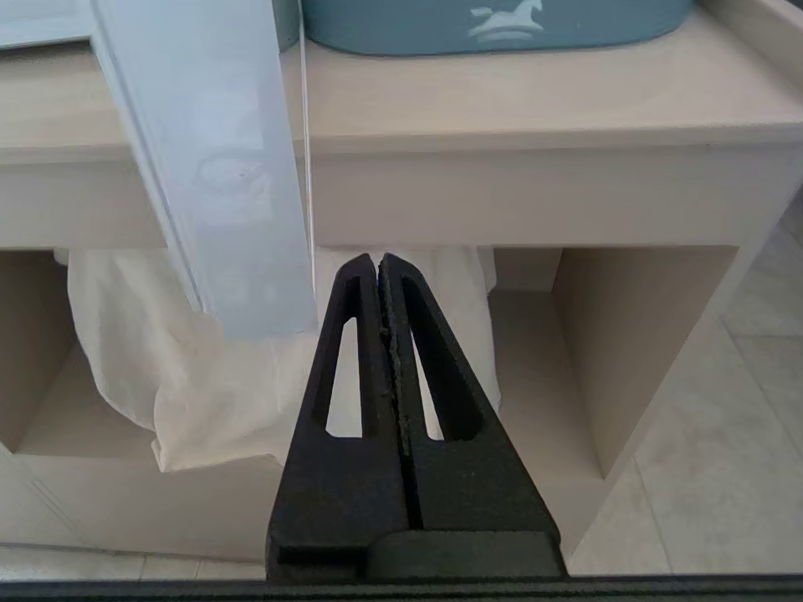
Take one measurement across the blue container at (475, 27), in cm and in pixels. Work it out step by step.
Real size ≈ 30.0 cm
Edges: (306, 27), (677, 27)
Apparent size = 677 − 306 = 371 px
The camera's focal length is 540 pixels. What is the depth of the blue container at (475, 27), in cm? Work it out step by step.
Depth = focal length × real size ÷ apparent size = 540 × 30.0 ÷ 371 = 43.7 cm
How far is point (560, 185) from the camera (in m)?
0.376
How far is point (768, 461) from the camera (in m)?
1.107
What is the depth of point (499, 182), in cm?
37.8
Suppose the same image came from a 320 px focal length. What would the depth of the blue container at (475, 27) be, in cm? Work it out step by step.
Depth = focal length × real size ÷ apparent size = 320 × 30.0 ÷ 371 = 25.9 cm
